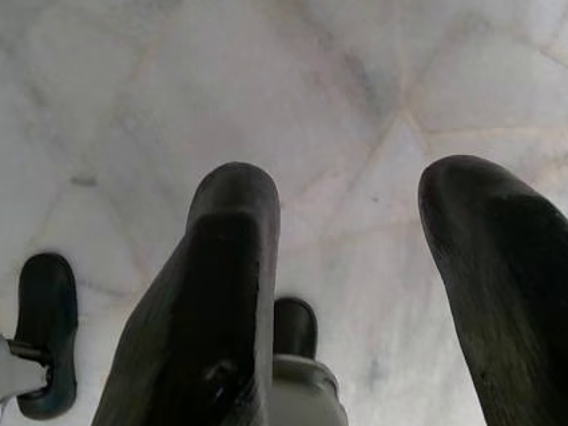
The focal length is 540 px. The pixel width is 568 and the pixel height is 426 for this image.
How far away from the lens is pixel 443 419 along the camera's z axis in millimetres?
644

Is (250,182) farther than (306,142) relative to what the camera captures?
No

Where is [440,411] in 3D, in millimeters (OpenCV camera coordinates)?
(180, 228, 644)

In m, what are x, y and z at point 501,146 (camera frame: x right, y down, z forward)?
(0.257, -0.079, 0.633)

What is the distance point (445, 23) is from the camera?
634 mm

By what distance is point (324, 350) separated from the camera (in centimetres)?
65.4

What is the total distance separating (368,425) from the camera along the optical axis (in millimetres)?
652

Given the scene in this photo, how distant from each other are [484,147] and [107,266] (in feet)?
1.557

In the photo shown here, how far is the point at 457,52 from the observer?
24.94 inches

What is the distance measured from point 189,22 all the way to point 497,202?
0.641 m

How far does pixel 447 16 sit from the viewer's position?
2.078 feet

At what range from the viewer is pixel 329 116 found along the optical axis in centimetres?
64.6

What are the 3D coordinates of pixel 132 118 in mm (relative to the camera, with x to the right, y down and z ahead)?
(-187, -118, 662)

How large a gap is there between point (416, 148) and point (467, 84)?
0.098m

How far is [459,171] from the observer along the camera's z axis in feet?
0.306

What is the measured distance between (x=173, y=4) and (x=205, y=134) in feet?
0.556

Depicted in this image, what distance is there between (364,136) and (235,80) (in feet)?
0.560

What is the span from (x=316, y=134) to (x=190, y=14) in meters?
0.218

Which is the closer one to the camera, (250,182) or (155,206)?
(250,182)

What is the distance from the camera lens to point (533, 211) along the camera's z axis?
7.4cm
